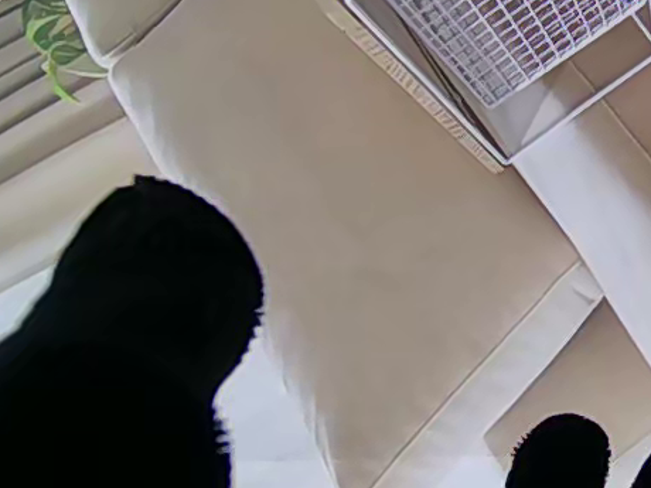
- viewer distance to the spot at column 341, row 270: 0.576 m.
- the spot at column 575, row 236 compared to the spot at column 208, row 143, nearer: The spot at column 575, row 236.
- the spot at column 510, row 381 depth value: 0.517 m.
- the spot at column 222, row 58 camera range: 0.650 m.
